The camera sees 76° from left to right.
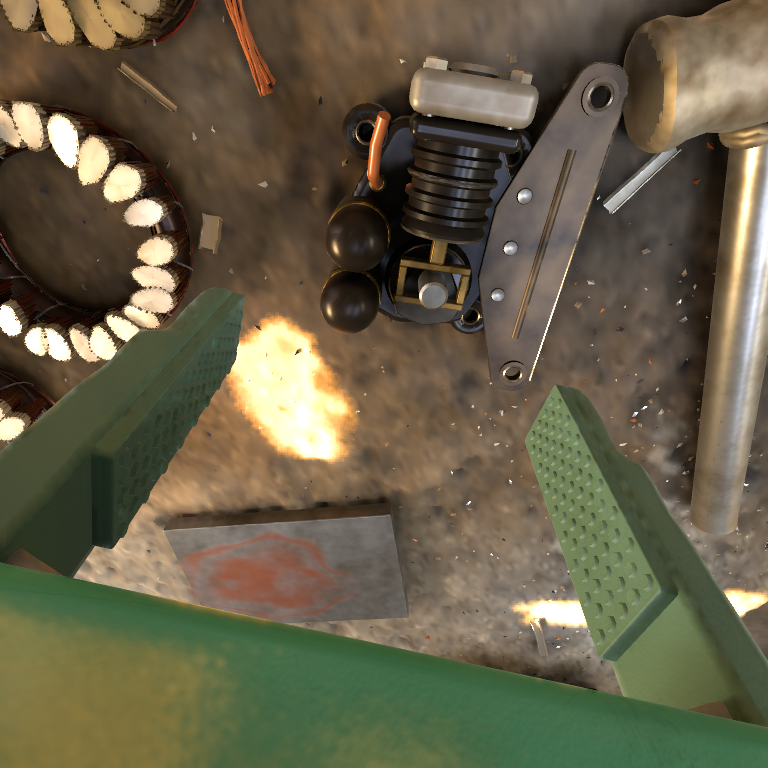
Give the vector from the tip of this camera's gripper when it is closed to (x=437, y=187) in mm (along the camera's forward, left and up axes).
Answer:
(34, -16, 67)

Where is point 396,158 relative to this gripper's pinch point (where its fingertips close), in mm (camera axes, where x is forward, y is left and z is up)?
(59, -2, 90)

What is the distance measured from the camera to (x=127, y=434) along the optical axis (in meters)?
0.08

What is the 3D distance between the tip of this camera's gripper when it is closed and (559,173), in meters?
0.12

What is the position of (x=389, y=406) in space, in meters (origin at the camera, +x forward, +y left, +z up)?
(0.299, -0.003, -0.014)

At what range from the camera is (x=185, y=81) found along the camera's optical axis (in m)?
0.22

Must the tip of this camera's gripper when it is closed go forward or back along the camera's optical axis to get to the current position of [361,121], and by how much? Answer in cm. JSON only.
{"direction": "forward", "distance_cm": 5.3}

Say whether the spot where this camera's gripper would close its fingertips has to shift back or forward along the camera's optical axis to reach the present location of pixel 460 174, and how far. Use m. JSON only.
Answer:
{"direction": "forward", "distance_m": 0.031}

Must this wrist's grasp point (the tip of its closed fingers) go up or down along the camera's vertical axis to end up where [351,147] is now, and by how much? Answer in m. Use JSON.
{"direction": "up", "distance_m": 0.094}

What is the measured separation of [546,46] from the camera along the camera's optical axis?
20.5cm

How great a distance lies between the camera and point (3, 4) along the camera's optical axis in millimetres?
180

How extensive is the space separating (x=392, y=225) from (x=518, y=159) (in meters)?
0.06

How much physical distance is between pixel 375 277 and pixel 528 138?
84 mm

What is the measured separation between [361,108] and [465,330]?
4.25 inches

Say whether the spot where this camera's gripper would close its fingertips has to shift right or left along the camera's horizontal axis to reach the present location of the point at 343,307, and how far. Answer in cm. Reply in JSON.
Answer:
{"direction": "left", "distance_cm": 2.0}

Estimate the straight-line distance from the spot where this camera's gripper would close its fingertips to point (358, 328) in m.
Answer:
0.07

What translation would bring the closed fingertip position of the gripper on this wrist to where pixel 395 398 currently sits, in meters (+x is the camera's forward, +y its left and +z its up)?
(0.147, -0.004, -0.013)

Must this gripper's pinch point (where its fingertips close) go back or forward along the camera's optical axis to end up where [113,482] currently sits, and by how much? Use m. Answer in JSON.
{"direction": "back", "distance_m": 0.070}

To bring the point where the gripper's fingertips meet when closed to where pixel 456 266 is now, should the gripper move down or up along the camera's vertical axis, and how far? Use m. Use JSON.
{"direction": "up", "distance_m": 0.045}

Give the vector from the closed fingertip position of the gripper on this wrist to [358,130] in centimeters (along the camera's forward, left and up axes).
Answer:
(5.5, 1.4, 9.9)
